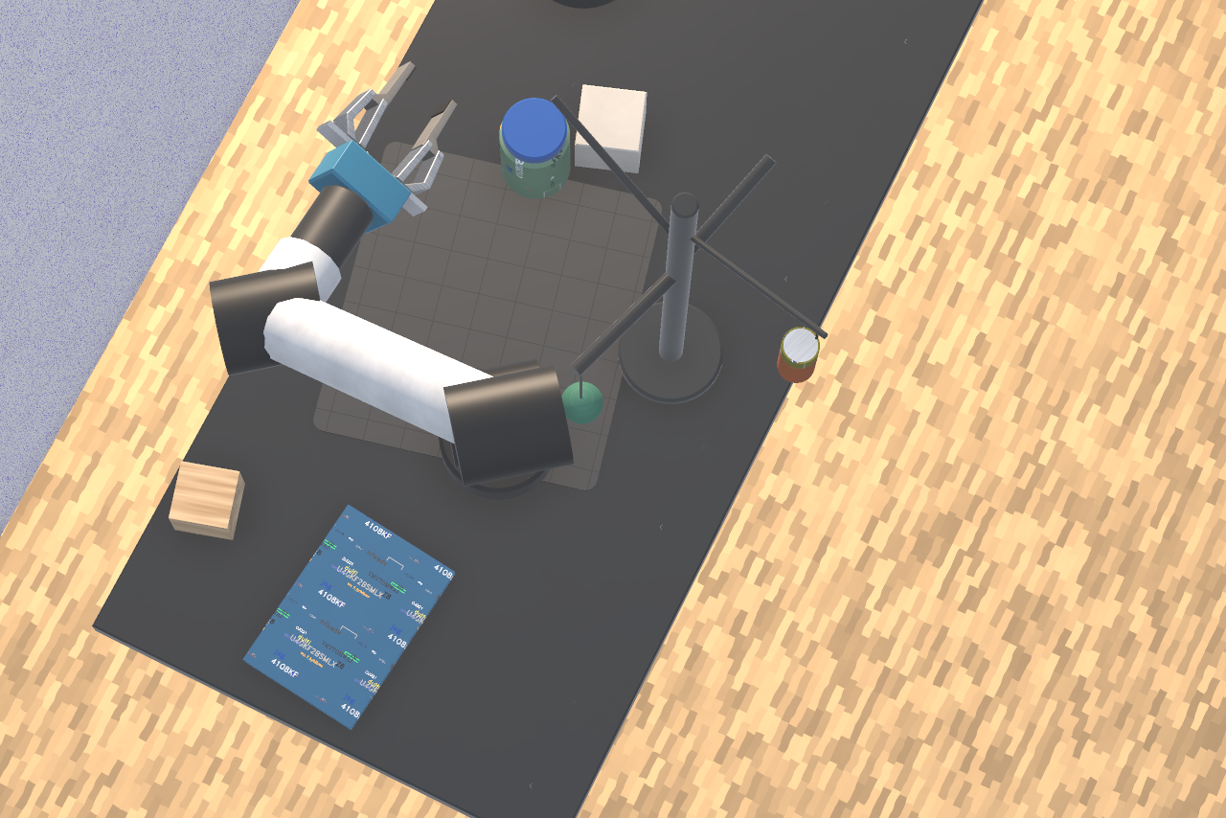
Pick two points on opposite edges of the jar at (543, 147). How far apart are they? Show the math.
Real span ~ 6.7 cm
Opposite edges: (500, 147), (569, 147)
Span in pixels = 569 - 500 = 69 px
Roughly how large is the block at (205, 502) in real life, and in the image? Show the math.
Real span ~ 6.5 cm
Opposite edges: (200, 533), (213, 466)
Span in pixels = sqrt((213 - 200)**2 + (533 - 466)**2) = 68 px
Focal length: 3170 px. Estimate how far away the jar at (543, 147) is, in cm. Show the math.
Depth = focal length * real span / span in pixels = 3170 * 6.7 / 69 = 307.8 cm
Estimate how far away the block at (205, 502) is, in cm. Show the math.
Depth = focal length * real span / span in pixels = 3170 * 6.5 / 68 = 303.0 cm
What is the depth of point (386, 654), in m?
3.043
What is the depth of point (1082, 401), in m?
4.028
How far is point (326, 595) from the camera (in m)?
3.058
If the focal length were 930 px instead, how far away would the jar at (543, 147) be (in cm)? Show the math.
Depth = focal length * real span / span in pixels = 930 * 6.7 / 69 = 90.3 cm
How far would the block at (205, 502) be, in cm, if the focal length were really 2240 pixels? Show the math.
Depth = focal length * real span / span in pixels = 2240 * 6.5 / 68 = 214.1 cm
